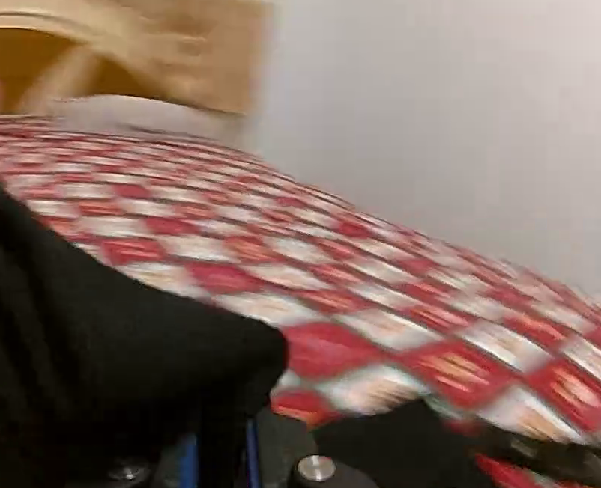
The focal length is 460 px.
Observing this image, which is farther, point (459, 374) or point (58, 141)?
point (58, 141)

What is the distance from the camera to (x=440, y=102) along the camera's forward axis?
65.98 inches

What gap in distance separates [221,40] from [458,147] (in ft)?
3.628

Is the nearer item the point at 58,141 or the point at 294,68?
the point at 58,141

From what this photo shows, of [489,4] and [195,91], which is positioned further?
[195,91]

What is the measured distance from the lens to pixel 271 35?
6.617 ft

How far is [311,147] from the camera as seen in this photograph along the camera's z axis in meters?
2.228

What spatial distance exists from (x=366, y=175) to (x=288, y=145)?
0.498 metres

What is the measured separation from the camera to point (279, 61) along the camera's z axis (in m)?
2.083

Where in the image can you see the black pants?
(86, 335)

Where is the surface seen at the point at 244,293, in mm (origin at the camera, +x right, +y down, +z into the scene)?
(-66, 59, 540)

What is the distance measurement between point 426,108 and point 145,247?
1440mm

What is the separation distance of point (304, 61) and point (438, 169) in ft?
2.970

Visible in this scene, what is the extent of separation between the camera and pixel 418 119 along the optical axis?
1.764 m

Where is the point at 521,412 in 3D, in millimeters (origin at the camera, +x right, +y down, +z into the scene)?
(202, 143, 354)

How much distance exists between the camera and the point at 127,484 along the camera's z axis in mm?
59

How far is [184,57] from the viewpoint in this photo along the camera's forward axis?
71.25 inches

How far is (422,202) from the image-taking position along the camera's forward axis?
1793mm
